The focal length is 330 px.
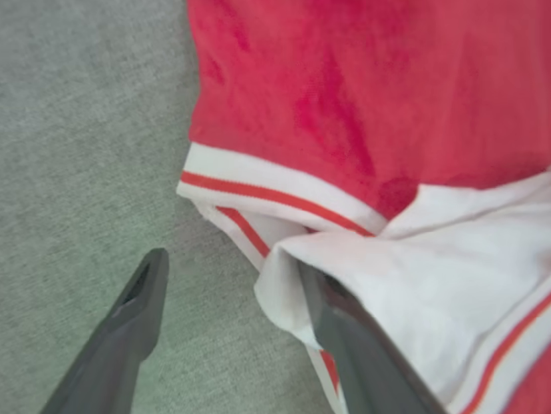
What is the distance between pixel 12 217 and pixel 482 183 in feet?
0.61

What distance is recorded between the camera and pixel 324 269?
9.0 centimetres

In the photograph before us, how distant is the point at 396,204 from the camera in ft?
0.42

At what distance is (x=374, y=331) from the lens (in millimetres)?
72

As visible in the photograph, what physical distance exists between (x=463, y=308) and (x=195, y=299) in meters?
0.10

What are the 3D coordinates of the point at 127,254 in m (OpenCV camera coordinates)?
(-0.060, 0.019, 0.126)

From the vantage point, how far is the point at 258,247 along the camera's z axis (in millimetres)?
114

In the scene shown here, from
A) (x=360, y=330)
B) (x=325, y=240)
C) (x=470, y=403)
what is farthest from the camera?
(x=470, y=403)

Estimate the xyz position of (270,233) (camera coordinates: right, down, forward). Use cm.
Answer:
(-0.2, 0.9, 11.3)

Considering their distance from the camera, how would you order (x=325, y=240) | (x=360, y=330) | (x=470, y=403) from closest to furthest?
(x=360, y=330) → (x=325, y=240) → (x=470, y=403)

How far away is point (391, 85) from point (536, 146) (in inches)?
2.71

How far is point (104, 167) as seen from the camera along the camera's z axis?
0.12 meters

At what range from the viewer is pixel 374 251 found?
0.11 metres

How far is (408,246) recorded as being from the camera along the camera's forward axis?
11.8cm

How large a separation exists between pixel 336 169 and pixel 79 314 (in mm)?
116

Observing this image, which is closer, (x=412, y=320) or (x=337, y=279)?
(x=337, y=279)

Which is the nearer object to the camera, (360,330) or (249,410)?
(360,330)

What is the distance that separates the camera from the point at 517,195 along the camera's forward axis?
13.3cm

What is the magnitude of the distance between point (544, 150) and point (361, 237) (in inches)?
3.50

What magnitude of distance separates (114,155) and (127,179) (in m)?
0.01

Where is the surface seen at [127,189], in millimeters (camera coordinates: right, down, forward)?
(-60, -7, 125)

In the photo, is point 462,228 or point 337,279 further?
point 462,228

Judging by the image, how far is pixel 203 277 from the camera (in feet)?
0.43
